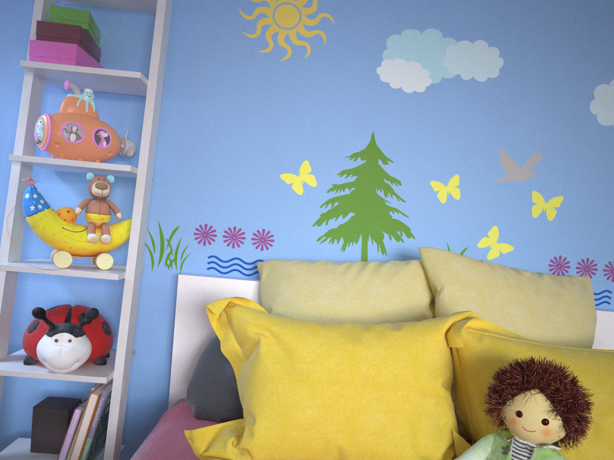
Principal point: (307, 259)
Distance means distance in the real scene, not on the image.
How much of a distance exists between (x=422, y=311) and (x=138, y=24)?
129 cm

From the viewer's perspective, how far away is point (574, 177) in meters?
1.81

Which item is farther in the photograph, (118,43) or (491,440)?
(118,43)

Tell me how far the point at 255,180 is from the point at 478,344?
92 cm

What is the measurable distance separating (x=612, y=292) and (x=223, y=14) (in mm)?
1623

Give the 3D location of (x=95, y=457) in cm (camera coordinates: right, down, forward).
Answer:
(-63, 59, 158)

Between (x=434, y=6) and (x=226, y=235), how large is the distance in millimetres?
1027

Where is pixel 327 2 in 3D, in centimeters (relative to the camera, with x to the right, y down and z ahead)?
(7, -85, 175)

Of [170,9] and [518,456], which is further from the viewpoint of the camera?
[170,9]

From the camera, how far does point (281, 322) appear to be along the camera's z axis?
4.09 feet

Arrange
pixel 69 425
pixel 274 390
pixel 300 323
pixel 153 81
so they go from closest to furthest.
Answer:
pixel 274 390
pixel 300 323
pixel 69 425
pixel 153 81

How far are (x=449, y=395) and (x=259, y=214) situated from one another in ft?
2.90

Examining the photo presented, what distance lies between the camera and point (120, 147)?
5.37 ft

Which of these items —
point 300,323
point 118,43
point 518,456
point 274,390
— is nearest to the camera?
point 518,456

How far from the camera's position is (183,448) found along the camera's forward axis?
1257 mm

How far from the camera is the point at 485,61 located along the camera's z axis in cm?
178

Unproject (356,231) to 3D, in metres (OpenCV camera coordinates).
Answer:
(0.17, -0.09, 1.80)

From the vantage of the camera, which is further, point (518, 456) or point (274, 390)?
point (274, 390)

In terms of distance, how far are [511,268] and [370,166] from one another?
22.0 inches

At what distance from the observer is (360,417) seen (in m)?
1.11

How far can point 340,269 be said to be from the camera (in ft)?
5.15

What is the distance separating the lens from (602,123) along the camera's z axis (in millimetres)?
1807

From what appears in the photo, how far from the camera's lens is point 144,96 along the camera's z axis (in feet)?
5.74
